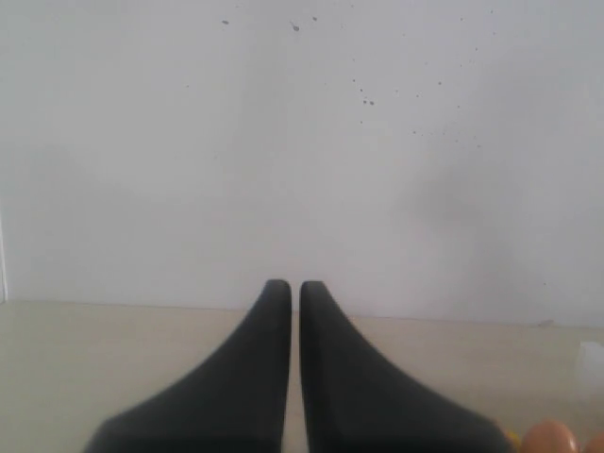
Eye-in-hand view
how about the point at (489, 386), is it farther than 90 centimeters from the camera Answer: No.
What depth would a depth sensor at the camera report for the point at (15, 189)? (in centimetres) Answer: 60.2 centimeters.
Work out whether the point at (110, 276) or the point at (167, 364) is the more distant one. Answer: The point at (110, 276).
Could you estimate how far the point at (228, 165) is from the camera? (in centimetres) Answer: 60.5 centimeters.
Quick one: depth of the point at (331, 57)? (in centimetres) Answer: 58.4 centimeters.
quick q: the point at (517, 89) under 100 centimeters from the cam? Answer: Yes.
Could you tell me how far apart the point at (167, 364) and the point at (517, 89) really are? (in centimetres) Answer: 54.1 centimeters.
